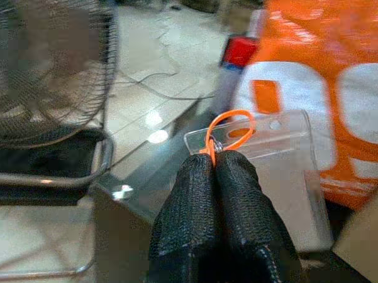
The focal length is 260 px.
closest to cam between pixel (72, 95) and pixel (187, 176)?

pixel (187, 176)

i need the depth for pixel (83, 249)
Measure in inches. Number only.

34.0

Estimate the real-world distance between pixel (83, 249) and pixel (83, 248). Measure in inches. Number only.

0.2

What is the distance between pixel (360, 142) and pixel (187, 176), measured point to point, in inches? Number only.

16.6

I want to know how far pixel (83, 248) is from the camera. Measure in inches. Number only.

34.2

